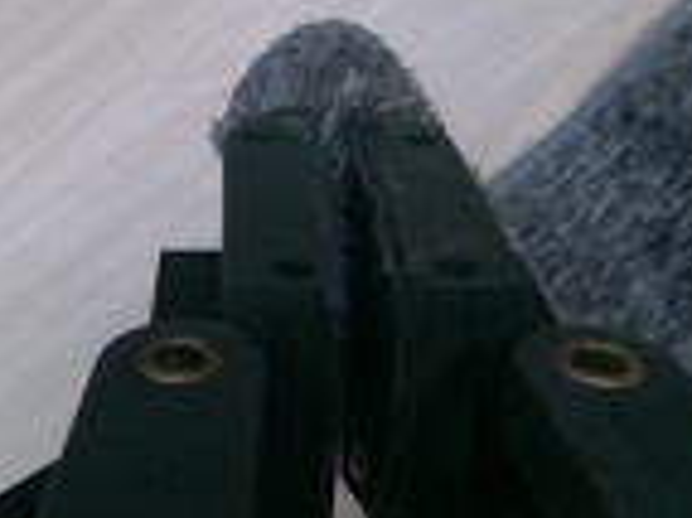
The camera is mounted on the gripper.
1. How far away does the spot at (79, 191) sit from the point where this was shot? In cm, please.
It's roughly 23.4 cm from the lens.
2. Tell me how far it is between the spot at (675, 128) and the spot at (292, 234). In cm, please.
16.4 cm or so.
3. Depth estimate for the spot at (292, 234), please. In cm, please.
It's roughly 8.8 cm from the lens.
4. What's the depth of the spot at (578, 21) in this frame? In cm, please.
That's 24.1 cm.
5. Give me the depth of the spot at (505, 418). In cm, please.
About 7.9 cm.
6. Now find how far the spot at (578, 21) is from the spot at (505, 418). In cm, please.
They're about 17.9 cm apart.
